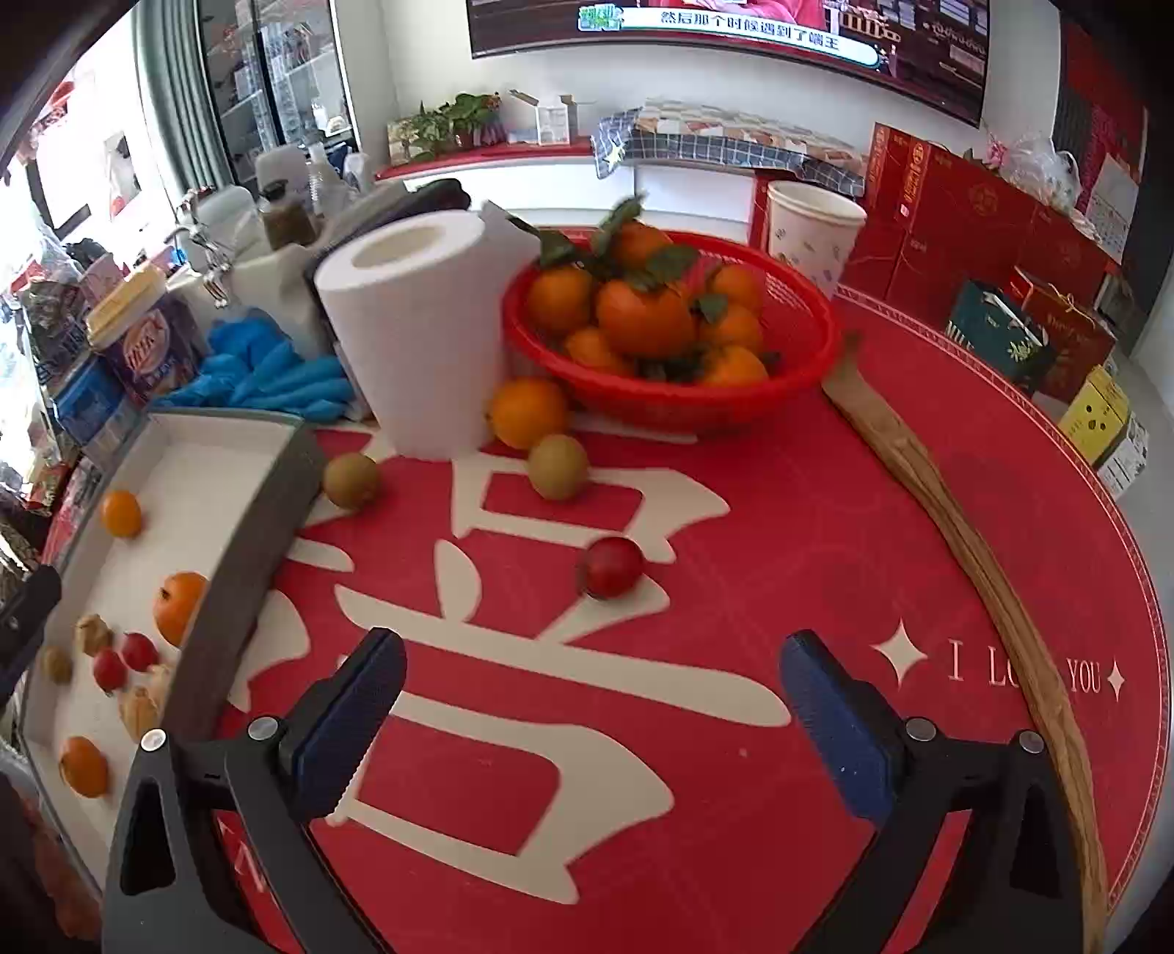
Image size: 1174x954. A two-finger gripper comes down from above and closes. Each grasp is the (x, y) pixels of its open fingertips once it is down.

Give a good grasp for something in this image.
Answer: [[551, 580], [669, 578]]

